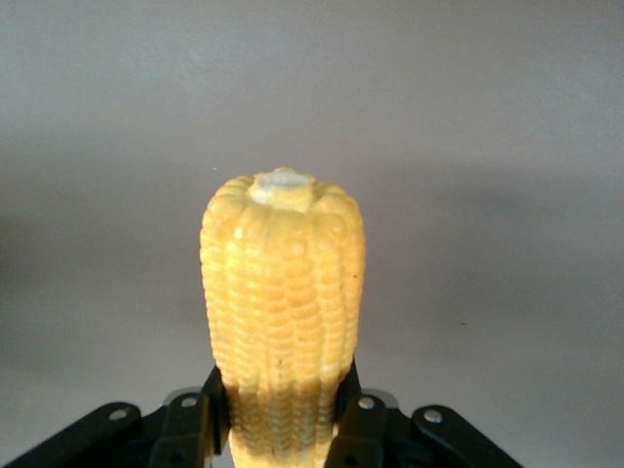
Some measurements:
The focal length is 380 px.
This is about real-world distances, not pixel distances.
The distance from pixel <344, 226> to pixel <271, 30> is 258 mm.
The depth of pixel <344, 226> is 100 mm.
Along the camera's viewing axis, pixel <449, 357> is 374 mm out.
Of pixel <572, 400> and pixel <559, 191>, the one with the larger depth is pixel <572, 400>.
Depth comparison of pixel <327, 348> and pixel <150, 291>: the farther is pixel <150, 291>.
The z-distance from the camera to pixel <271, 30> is 298 mm.
